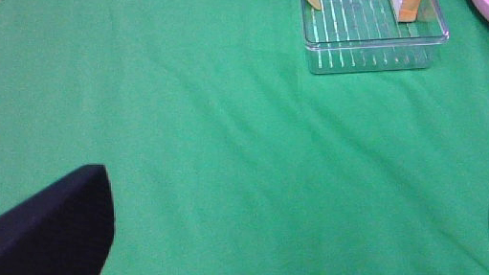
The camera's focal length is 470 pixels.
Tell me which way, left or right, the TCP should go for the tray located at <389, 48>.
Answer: right
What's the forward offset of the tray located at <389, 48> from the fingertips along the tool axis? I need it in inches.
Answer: 13
